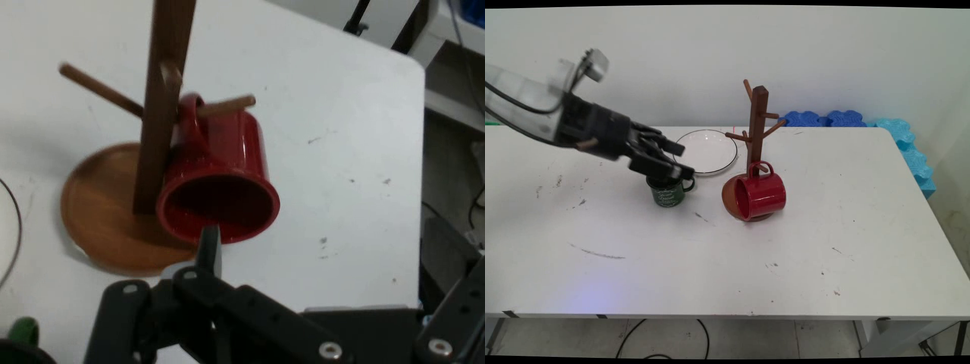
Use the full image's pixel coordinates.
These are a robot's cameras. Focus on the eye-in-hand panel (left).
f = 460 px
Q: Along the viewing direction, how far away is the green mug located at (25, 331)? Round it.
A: Approximately 31 centimetres.
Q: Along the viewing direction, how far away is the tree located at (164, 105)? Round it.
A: Approximately 32 centimetres.
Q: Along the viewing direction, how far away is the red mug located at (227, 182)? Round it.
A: Approximately 43 centimetres.
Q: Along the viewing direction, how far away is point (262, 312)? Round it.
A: Approximately 11 centimetres.
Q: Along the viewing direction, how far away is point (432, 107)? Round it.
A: Approximately 128 centimetres.
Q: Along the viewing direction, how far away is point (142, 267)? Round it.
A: Approximately 40 centimetres.
